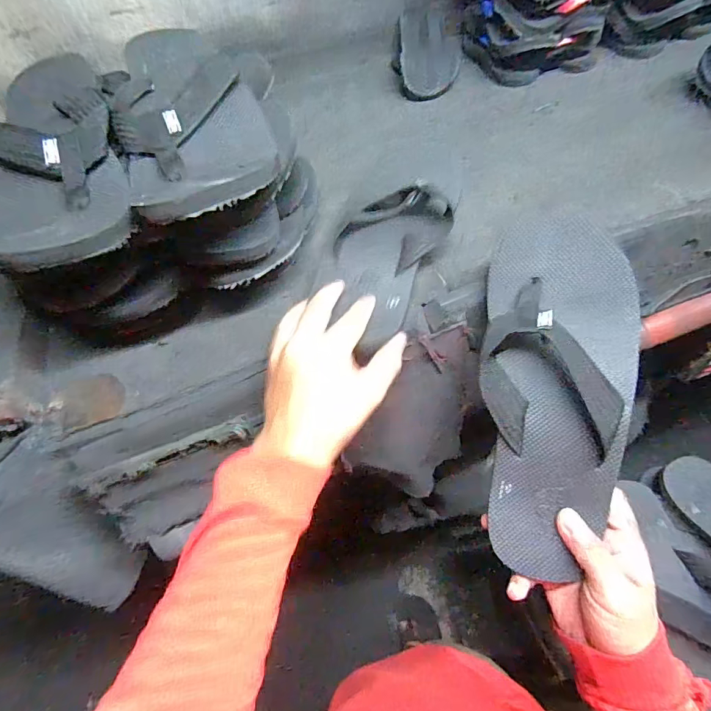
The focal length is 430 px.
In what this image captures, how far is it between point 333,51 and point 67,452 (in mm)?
682

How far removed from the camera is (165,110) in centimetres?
33.6

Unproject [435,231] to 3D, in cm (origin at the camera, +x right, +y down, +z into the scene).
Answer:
(7.5, -11.6, 40.0)

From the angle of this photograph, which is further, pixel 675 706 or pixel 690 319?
pixel 690 319

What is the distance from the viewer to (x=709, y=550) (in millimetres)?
502

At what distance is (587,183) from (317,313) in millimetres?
364

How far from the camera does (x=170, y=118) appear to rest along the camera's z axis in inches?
13.15

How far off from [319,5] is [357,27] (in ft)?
0.23

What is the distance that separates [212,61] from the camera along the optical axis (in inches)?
13.94

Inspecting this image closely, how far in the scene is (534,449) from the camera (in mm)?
332

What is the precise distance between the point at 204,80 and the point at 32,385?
28.4 centimetres

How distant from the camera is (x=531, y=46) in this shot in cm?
58.3

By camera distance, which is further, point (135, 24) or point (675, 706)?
point (135, 24)

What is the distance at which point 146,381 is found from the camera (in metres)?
0.38

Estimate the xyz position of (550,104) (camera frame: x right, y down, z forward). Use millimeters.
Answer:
(269, -347, 592)

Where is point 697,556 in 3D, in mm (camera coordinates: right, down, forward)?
(398, 233, 499)

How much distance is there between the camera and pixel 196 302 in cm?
38.5

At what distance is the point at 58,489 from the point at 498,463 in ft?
1.19

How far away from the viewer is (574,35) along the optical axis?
1.942ft

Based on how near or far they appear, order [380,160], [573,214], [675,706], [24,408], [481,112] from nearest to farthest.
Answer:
[675,706]
[24,408]
[573,214]
[380,160]
[481,112]

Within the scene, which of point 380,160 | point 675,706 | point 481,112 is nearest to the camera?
point 675,706

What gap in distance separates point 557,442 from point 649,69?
24.34 inches

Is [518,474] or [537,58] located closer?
[518,474]
